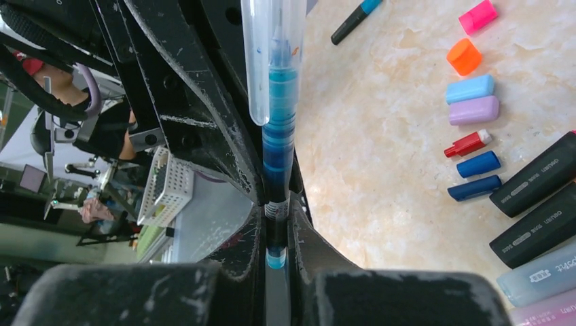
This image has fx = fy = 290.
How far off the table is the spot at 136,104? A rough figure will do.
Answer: 0.27 metres.
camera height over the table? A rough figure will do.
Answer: 0.29 metres.
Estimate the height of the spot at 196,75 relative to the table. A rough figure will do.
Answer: 0.26 metres.
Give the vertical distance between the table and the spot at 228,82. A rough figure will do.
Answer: 0.25 metres.
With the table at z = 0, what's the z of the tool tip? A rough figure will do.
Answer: 0.20 metres.
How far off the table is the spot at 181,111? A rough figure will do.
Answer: 0.25 metres.
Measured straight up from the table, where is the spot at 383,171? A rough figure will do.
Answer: 0.00 metres.
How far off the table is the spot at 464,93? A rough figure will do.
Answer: 0.02 metres.
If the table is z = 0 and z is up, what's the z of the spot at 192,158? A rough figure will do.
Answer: 0.24 metres.
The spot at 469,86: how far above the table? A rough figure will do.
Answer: 0.02 metres.
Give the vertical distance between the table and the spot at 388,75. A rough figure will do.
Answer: 0.00 metres.
